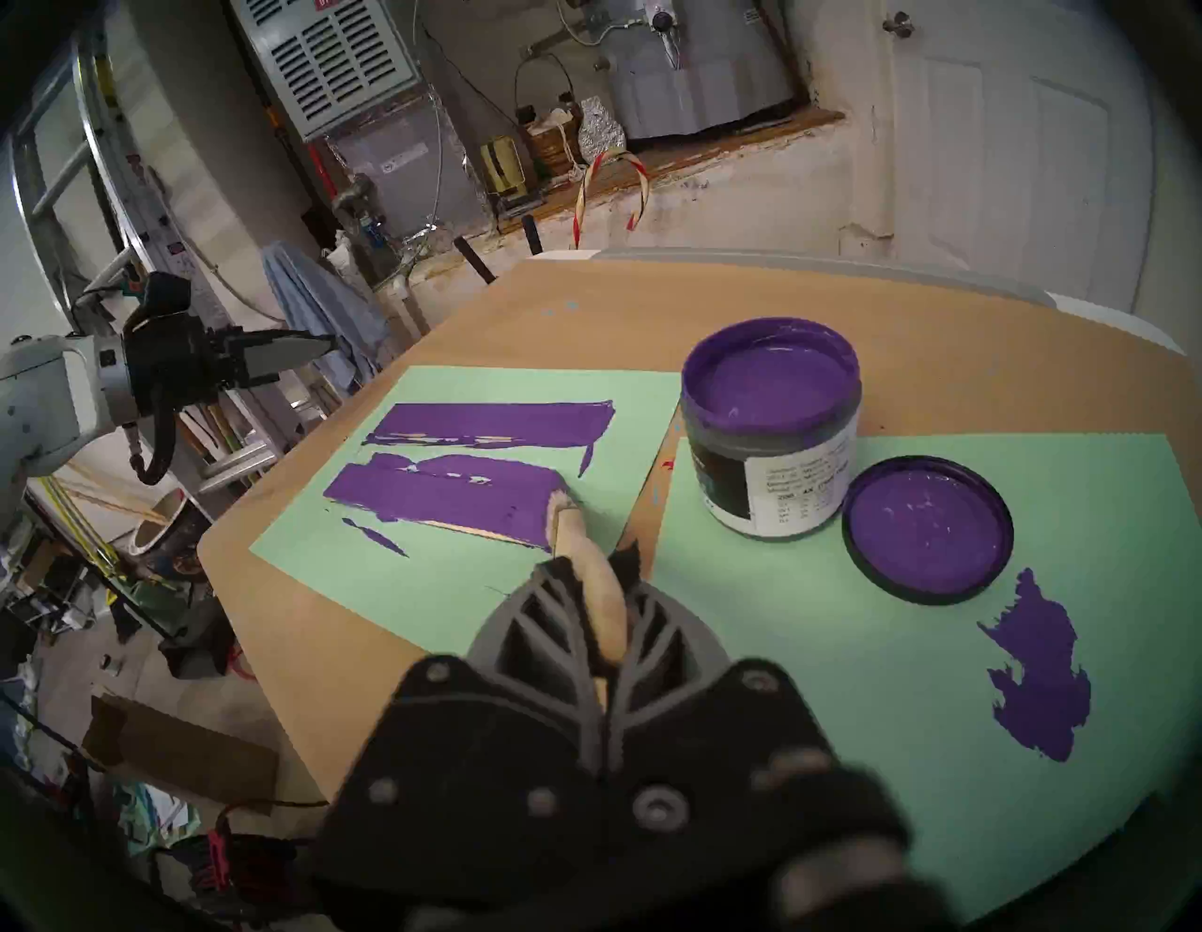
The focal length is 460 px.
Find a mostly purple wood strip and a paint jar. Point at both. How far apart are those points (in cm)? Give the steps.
Mostly purple wood strip: pixel (498, 496), depth ≈ 28.2 cm
Paint jar: pixel (774, 390), depth ≈ 18.6 cm
Offset in the image plane ≈ 14.4 cm
Depth offset = 28.2 - 18.6 = 9.6 cm
Total distance = √(offset in the image plane² + depth offset²) = √(14.4² + 9.6²) = 17.3 cm
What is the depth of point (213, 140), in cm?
101.8
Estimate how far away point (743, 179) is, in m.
1.307
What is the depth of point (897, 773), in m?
0.133
